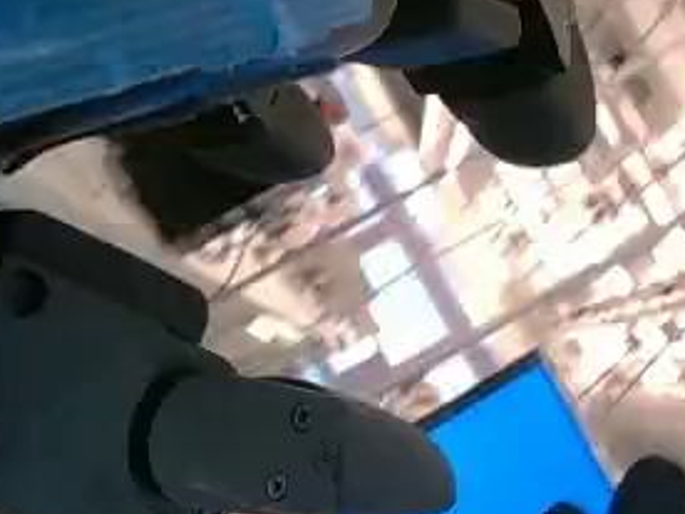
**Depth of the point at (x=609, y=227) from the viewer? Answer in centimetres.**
roughly 579.1 centimetres

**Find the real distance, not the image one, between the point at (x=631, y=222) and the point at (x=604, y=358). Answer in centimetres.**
roughly 84.5 centimetres

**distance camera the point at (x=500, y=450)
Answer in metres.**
roughly 1.148 metres

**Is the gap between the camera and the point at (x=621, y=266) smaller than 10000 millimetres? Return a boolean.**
true

